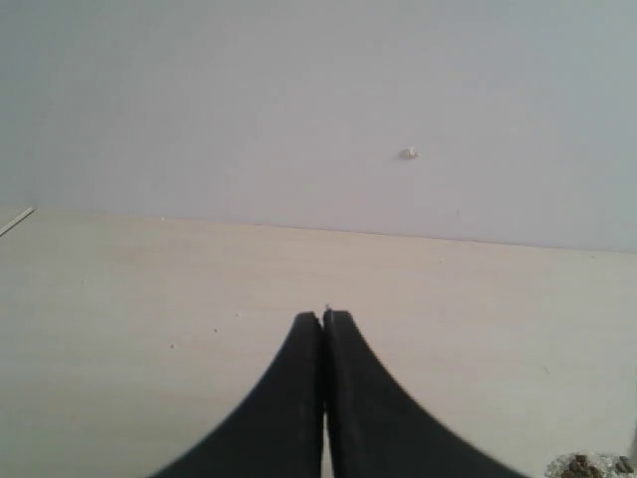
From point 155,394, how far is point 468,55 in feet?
1.677

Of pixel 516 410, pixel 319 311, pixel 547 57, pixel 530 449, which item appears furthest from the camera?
pixel 547 57

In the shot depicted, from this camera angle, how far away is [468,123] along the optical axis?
2.123ft

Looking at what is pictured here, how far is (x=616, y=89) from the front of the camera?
0.622 meters

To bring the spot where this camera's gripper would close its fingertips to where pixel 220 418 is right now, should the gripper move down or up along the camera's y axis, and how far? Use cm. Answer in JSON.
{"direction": "down", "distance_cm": 12.4}

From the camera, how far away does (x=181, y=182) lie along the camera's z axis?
0.695 metres

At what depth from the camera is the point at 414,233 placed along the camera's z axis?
0.722 meters

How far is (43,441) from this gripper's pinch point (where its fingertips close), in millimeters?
328

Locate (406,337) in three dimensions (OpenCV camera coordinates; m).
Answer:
(0.090, 0.121, 0.493)

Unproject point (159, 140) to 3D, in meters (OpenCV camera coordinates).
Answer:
(-0.213, -0.103, 0.668)

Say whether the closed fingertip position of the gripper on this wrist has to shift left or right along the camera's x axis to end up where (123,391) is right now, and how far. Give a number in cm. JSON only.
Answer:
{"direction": "left", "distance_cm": 15.7}

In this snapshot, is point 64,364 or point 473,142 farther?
point 473,142

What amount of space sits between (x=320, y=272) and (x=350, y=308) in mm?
81

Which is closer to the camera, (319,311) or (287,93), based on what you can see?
(319,311)

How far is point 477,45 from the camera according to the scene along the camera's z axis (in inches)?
23.70

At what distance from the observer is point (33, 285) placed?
534mm

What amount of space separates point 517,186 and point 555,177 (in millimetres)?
51

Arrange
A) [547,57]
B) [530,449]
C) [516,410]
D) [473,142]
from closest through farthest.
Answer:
[530,449], [516,410], [547,57], [473,142]

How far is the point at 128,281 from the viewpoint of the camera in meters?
0.554

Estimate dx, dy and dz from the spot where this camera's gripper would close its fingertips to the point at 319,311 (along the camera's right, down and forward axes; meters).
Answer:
(0.002, 0.069, 0.405)

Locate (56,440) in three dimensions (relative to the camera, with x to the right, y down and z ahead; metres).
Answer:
(-0.185, 0.159, 0.352)

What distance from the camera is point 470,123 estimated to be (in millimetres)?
647

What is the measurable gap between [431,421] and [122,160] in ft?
2.238

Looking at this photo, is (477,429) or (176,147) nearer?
(477,429)

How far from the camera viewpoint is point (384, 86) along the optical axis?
0.627 metres

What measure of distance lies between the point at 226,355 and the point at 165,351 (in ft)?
0.181

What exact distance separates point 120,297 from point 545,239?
1.903ft
